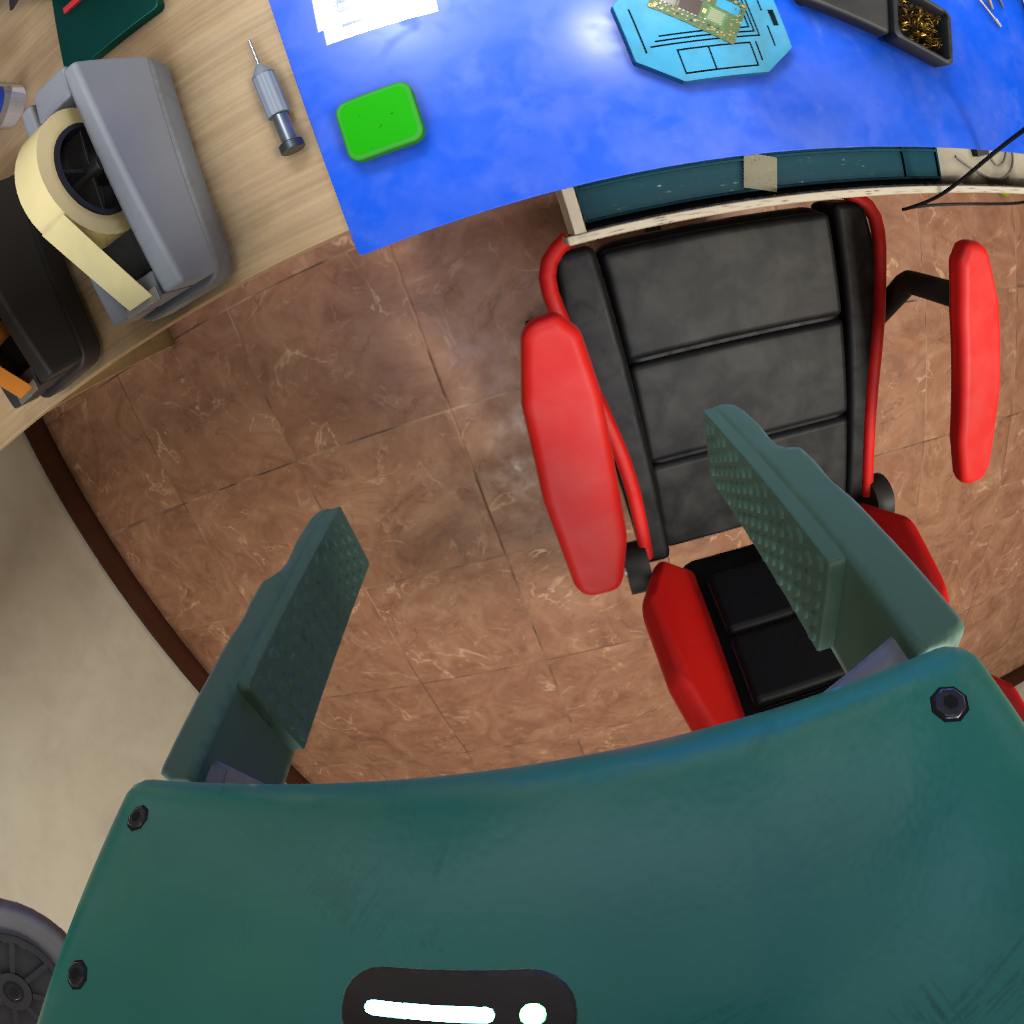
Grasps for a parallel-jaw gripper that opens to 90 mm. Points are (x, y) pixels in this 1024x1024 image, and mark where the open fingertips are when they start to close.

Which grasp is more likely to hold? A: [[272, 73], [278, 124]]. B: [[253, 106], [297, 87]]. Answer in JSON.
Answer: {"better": "B", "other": "too_narrow"}

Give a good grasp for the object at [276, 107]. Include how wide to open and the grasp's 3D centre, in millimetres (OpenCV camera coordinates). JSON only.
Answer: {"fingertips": [[252, 108], [297, 83]], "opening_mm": 39, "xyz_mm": [-171, -299, 268]}

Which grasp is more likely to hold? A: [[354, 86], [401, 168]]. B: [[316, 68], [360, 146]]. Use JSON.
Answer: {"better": "A", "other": "finger_hits_object"}

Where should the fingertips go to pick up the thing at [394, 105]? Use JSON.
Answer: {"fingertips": [[332, 144], [435, 106]]}

